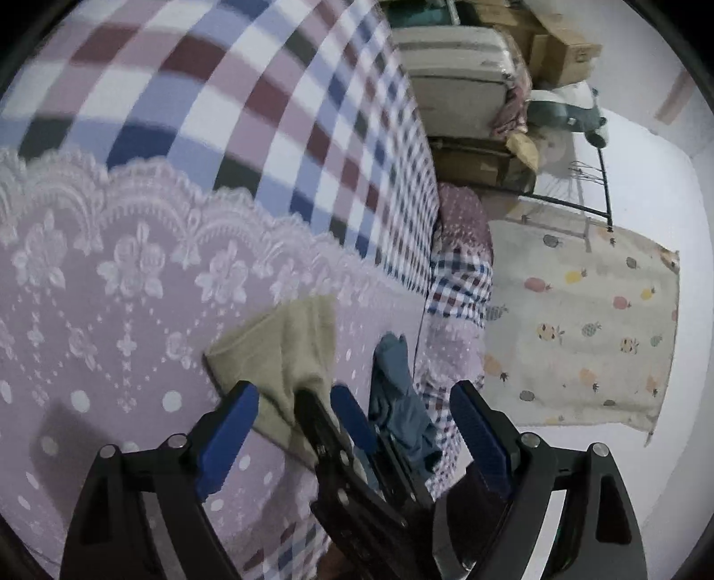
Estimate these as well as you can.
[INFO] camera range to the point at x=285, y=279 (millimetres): 146
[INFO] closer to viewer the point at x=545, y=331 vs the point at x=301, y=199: point at x=301, y=199
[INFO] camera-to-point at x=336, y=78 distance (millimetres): 153
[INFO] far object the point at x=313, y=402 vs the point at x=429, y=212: point at x=429, y=212
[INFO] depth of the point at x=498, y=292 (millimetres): 1189
